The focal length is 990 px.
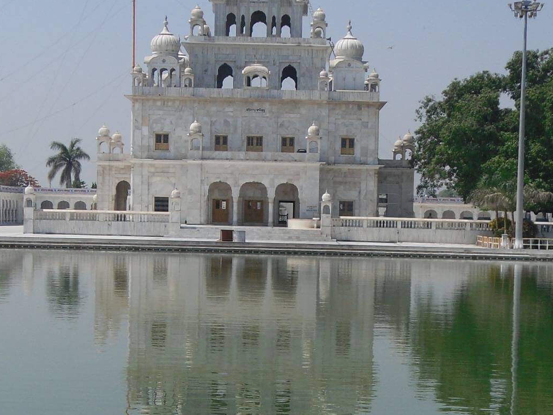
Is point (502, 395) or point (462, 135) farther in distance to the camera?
point (462, 135)

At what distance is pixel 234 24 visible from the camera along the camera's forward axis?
197 feet

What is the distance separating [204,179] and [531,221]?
57.3 ft

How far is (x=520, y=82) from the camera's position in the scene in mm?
54302

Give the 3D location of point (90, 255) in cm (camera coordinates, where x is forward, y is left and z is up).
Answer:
(3780, 716, -184)

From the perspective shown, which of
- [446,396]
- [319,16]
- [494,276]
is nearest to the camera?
[446,396]

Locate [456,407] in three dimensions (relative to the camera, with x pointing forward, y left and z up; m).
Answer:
(11.50, -2.09, -2.33)

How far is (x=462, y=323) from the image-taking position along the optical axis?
19.0 m

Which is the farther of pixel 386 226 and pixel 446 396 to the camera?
pixel 386 226

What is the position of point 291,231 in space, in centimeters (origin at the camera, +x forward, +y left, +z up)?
(4715, -73, -114)

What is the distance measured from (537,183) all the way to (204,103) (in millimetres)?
19017

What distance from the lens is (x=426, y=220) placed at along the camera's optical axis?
4934cm

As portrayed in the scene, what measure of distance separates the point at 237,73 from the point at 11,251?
22.3 meters

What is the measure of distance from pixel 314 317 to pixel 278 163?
35.1m

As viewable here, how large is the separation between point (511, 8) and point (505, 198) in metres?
9.23

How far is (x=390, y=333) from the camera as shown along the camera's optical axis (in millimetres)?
17256

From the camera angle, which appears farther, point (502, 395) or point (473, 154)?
point (473, 154)

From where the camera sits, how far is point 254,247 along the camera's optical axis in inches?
1629

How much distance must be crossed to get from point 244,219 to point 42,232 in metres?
12.4

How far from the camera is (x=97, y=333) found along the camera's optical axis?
16449mm

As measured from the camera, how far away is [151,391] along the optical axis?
465 inches

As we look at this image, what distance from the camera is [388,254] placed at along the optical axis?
40933mm

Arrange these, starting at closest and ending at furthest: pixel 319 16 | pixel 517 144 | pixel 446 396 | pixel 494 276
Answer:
pixel 446 396 → pixel 494 276 → pixel 517 144 → pixel 319 16
